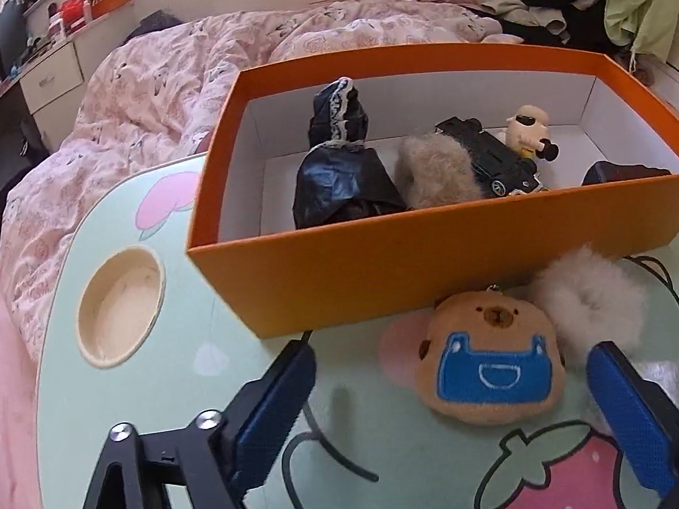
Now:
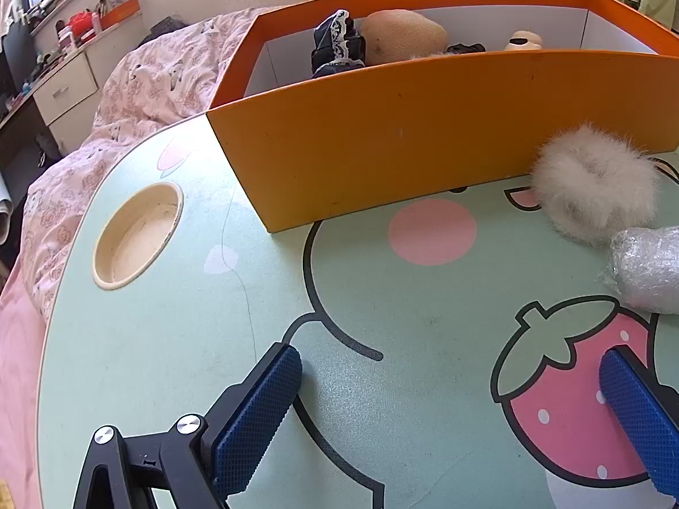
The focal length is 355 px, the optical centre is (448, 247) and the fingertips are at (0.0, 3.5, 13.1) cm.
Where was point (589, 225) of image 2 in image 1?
[577, 357]
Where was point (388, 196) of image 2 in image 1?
[379, 312]
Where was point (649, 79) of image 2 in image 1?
[657, 196]
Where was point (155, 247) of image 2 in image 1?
[140, 330]
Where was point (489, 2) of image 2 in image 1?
[494, 67]
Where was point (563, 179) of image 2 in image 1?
[557, 314]
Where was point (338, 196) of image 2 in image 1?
[328, 312]
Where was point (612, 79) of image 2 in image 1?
[623, 206]
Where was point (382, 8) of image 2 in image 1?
[387, 72]
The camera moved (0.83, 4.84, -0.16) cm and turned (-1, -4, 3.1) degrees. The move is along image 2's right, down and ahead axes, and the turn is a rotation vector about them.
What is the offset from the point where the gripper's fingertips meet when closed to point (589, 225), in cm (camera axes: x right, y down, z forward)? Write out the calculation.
Match in image 1: (577, 357)
Lens distortion: too large to triangulate
Depth by eye ≈ 13.0 cm
Right of the camera ≈ 5.5 cm
Down from the camera ≈ -0.8 cm
From the fingertips = (right, down, depth) - fingertips = (5.5, -0.8, 13.0) - (0.0, 3.5, 13.1) = (5.5, -4.3, -0.1) cm
Would closing now pinch that exact spot? no
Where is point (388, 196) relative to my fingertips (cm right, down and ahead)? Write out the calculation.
Match in image 1: (379, 312)
Lens distortion: small
With the camera's turn undone = (379, 312) rotated by (1, 4, -3.1) degrees = (408, 308)
Disparity in y = 308 - 196 = 112 px
Pixels from centre = 308 - 247 = 61 px
Depth = (focal length · move down - pixels from centre · move ahead) / disparity = (355 · 4.84 - 61 · (-0.16)) / 112 = (1718.2 - (-9.76)) / 112 = 1727.96 / 112 = 15.4 cm
Right of the camera = (x - centre x) · depth / focal length = (388 - 448) · 15.4 / 355 = -2.6 cm
Down from the camera = (y - centre y) · depth / focal length = (196 - 247) · 15.4 / 355 = -2.2 cm
From the fingertips = (right, down, depth) - fingertips = (-2.6, -2.2, 15.4) - (0.0, 3.5, 13.1) = (-2.6, -5.7, 2.3) cm
Would closing now pinch that exact spot? no
